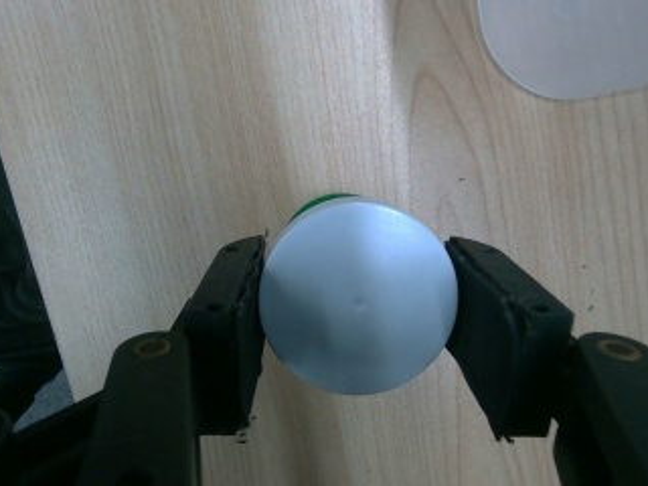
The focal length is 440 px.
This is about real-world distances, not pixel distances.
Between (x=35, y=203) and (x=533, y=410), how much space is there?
0.146 m

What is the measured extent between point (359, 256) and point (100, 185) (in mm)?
95

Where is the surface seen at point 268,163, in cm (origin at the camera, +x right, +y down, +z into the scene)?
(-1.7, -2.5, 13.6)

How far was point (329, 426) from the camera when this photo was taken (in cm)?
14.8

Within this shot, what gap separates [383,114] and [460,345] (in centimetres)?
7.5

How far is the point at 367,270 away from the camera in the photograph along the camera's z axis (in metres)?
0.083

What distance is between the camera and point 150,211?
0.137 meters

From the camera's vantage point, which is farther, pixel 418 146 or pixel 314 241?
pixel 418 146

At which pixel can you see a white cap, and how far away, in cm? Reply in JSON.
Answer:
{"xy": [355, 304], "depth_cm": 8.4}

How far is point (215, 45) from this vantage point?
0.428 ft

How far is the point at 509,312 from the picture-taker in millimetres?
74

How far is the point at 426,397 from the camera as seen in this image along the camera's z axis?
0.148 metres

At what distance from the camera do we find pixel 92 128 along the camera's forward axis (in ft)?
0.437

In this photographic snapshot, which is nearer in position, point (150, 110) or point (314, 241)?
point (314, 241)

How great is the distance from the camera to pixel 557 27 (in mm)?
132

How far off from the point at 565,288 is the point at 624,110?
0.190 ft

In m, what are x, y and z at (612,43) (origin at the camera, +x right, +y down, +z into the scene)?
(0.087, -0.060, 0.133)
